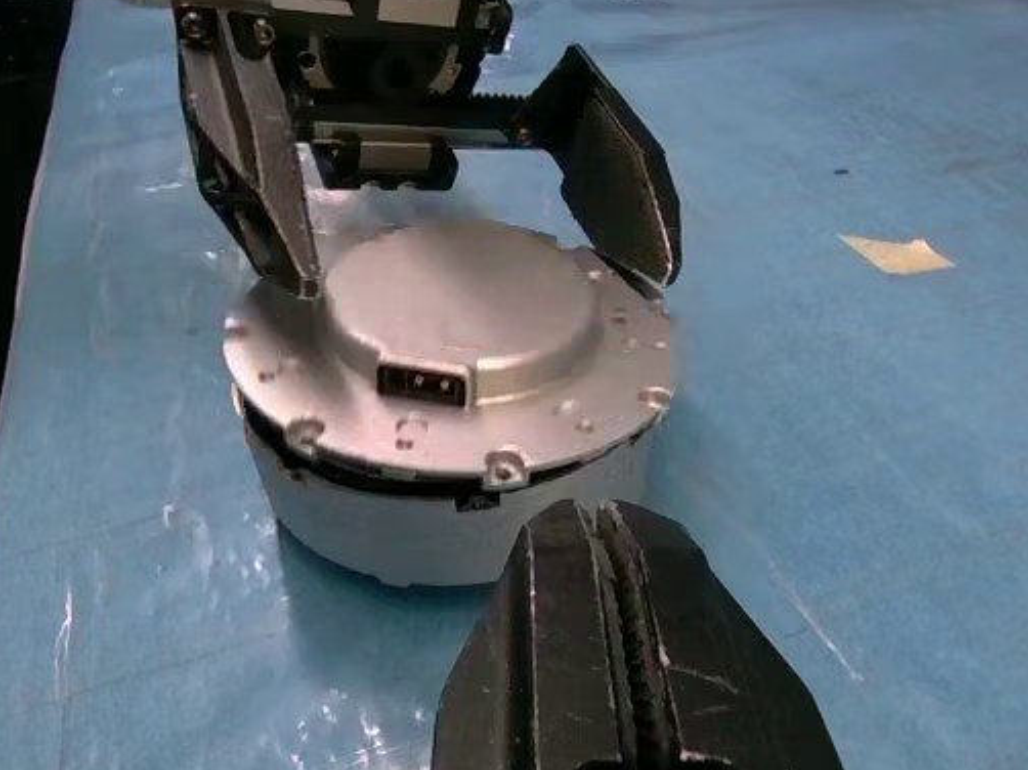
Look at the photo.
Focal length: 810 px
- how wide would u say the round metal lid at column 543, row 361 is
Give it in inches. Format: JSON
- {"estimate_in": 3.5}
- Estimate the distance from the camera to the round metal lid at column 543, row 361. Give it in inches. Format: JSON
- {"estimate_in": 6.0}
